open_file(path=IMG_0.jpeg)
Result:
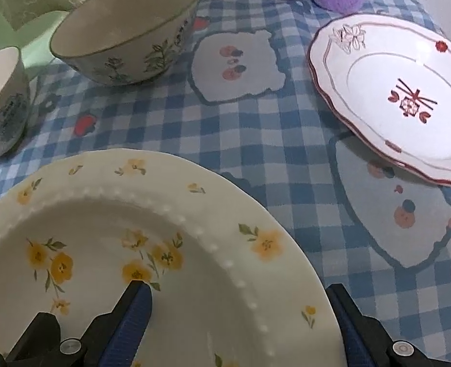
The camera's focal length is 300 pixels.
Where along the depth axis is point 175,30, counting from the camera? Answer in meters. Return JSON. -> {"value_m": 0.186}
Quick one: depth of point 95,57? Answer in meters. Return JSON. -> {"value_m": 0.174}
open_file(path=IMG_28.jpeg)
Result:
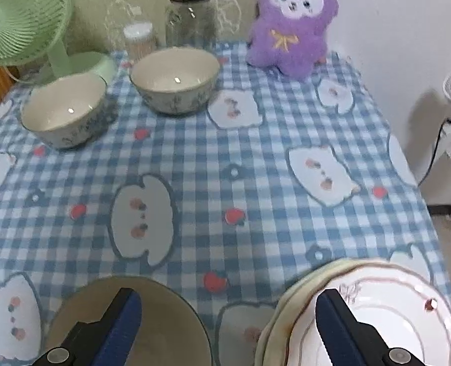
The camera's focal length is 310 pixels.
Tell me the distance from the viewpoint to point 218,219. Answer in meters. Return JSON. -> {"value_m": 0.338}
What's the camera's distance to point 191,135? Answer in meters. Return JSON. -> {"value_m": 0.419}
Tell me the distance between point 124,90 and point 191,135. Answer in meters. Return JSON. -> {"value_m": 0.171}
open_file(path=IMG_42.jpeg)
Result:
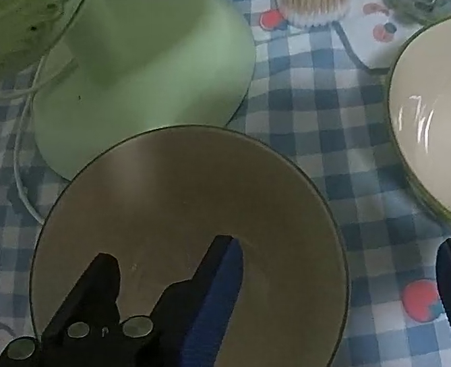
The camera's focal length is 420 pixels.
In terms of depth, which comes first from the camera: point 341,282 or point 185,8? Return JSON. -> {"value": "point 341,282"}
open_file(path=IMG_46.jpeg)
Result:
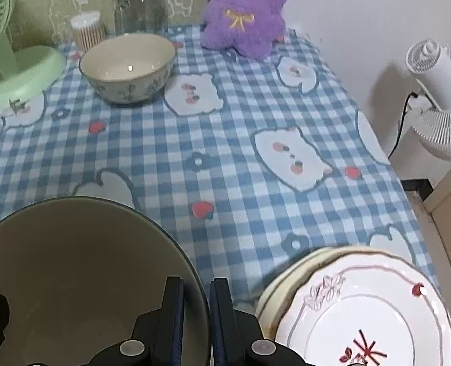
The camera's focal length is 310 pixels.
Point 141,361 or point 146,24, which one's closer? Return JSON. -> {"value": "point 141,361"}
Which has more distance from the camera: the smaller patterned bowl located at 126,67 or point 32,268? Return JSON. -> {"value": "smaller patterned bowl located at 126,67"}
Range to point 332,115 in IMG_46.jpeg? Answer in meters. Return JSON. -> {"value_m": 0.430}
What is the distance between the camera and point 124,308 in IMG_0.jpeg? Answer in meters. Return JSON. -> {"value_m": 0.092}
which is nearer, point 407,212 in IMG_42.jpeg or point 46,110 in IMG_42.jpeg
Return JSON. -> {"value": "point 407,212 in IMG_42.jpeg"}
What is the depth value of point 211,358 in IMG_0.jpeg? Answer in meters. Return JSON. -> {"value_m": 0.107}
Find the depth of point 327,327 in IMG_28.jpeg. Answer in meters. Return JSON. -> {"value_m": 0.098}
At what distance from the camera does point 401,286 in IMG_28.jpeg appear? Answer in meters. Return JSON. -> {"value_m": 0.238}
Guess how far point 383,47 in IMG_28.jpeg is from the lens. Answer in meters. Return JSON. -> {"value_m": 0.587}
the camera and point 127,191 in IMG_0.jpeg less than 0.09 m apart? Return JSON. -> {"value": false}
